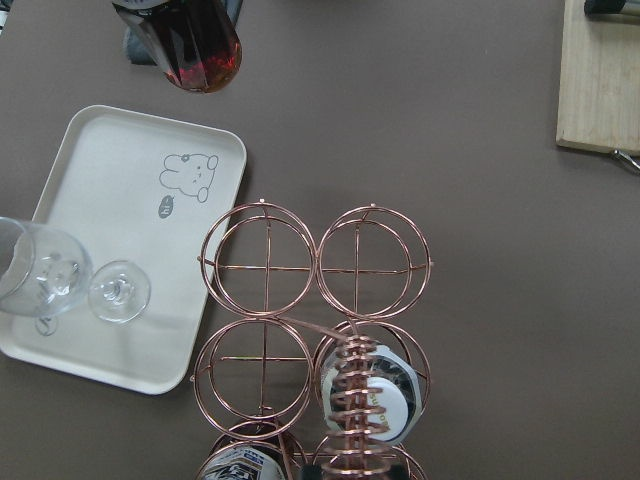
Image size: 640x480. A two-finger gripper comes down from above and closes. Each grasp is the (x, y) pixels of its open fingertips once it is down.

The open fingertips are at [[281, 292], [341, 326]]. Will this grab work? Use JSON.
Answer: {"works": true}

